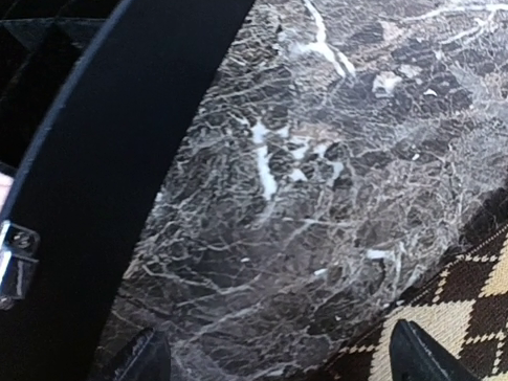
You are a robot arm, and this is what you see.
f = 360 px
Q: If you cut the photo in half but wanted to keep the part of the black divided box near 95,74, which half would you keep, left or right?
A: left
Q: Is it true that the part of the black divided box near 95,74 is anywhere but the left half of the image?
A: no
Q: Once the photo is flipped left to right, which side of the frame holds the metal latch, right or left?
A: right
